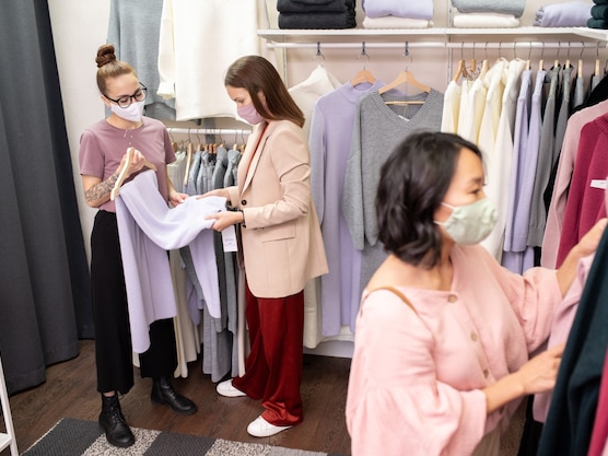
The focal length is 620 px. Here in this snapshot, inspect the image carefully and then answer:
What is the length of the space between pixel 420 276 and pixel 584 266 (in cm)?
32

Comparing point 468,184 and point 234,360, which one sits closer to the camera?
point 468,184

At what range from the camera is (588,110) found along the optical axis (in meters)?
2.18

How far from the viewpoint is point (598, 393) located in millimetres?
1007

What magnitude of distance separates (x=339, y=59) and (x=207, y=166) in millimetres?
873

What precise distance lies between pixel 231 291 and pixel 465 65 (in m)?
1.54

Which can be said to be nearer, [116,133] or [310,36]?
[116,133]

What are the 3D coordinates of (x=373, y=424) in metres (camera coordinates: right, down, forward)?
(0.14, 0.38, 1.20)

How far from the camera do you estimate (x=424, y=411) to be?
118 cm

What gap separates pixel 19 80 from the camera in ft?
10.1

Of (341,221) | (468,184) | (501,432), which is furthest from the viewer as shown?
(341,221)

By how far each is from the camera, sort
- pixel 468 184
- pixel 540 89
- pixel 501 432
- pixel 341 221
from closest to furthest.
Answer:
pixel 468 184 < pixel 501 432 < pixel 540 89 < pixel 341 221

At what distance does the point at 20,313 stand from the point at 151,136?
3.79 ft

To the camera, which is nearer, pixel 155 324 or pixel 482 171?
pixel 482 171

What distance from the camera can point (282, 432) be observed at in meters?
2.74

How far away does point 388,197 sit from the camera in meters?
1.25

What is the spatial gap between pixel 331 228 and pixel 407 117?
629mm

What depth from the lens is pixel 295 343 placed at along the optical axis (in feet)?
9.00

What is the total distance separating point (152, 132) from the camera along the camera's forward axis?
2.67 meters

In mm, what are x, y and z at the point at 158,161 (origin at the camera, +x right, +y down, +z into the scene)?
(-628, -287, 2672)

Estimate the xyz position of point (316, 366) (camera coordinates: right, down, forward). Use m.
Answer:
(0.07, 0.75, 3.32)

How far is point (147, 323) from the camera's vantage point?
2586mm

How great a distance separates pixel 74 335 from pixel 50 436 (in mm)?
845
